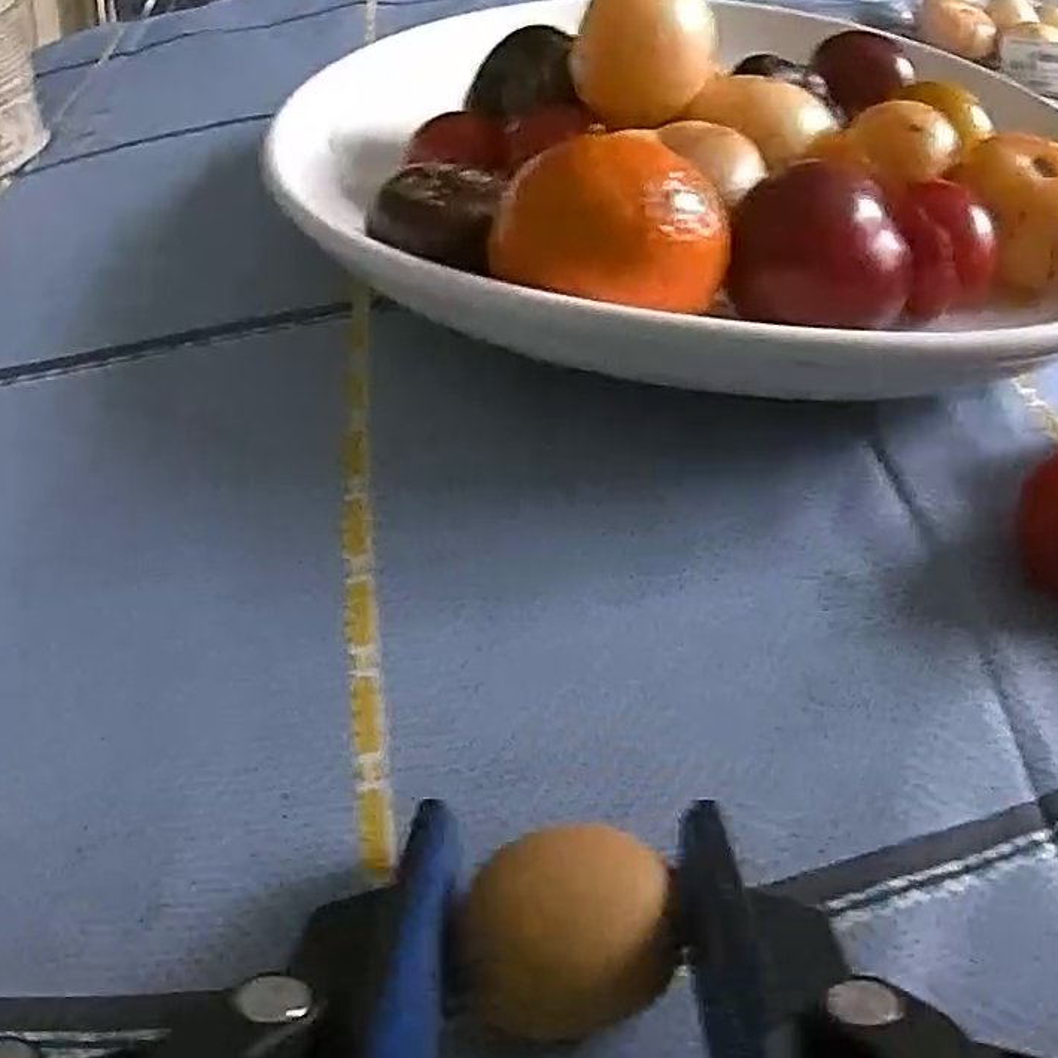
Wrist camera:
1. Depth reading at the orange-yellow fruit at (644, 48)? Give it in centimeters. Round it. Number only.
20
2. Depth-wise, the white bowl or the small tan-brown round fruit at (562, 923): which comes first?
small tan-brown round fruit
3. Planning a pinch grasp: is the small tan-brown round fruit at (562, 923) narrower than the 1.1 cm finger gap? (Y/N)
N
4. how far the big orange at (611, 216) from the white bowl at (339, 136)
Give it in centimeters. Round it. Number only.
13
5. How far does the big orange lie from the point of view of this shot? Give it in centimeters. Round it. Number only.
15
